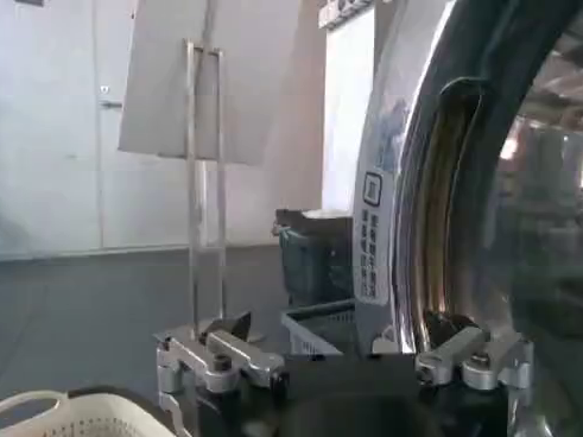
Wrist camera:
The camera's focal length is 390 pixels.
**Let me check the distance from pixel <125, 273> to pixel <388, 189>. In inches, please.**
roughly 96.5 inches

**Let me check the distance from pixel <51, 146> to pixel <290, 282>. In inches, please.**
roughly 84.6 inches

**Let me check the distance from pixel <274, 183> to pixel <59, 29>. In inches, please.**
roughly 70.8 inches

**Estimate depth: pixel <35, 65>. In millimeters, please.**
Depth: 2757 millimeters.

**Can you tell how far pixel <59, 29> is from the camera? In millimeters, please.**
Looks like 2779 millimeters.

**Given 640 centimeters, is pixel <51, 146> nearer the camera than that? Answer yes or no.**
yes

